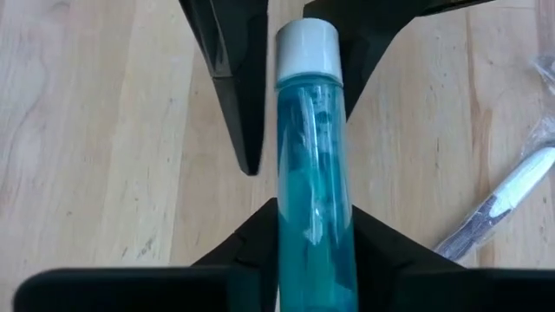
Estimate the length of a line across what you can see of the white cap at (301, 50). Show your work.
Actual span ≈ 1.9 cm
Opposite edges: (277, 50), (339, 50)
Span in pixels = 339 - 277 = 62 px
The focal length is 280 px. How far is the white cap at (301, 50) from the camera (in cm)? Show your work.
Distance = focal length × actual span / span in pixels = 280 × 1.9 / 62 = 8.6 cm
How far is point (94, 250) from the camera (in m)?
0.169
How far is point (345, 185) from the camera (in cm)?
8.0
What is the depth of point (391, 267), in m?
0.061
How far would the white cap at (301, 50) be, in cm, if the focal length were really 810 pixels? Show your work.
Distance = focal length × actual span / span in pixels = 810 × 1.9 / 62 = 24.8 cm
